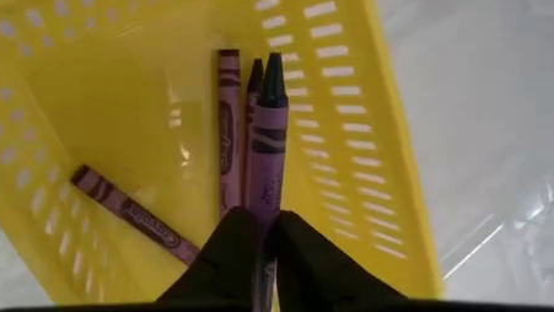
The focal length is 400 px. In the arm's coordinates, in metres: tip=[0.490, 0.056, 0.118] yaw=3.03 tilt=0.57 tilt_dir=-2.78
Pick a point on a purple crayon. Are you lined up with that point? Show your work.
Purple crayon: pixel (268, 135)
Going straight down, the gripper lands at: (174, 192)
Offset right in the image ≈ -0.006 m, ignoring height (the point only appears right of the landing spot because of the viewpoint)
Offset up in the image ≈ 0.026 m
Image right, in the arm's axes = (cos(yaw), sin(yaw)) = (cos(3.03), sin(3.03)) = (-0.994, 0.111)
Image up, in the arm's axes = (-sin(yaw), cos(yaw)) = (-0.111, -0.994)
Move = offset right × image right + offset up × image up = -0.006 × (-0.994, 0.111) + 0.026 × (-0.111, -0.994) = (0.003, -0.027) m
Goal = tip + move = (0.490, 0.056) + (0.003, -0.027) = (0.493, 0.029) m
Length of the move = √(0.003² + (-0.027)²) = 0.027 m
Lined up (within 0.02 m)? 0.027 ≥ 0.02, so no
